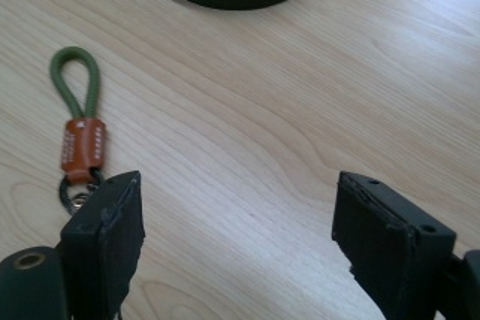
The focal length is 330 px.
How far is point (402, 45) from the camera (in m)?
0.237
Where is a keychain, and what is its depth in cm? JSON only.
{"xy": [84, 133], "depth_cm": 19.3}
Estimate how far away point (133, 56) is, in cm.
23.2
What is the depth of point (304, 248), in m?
0.182
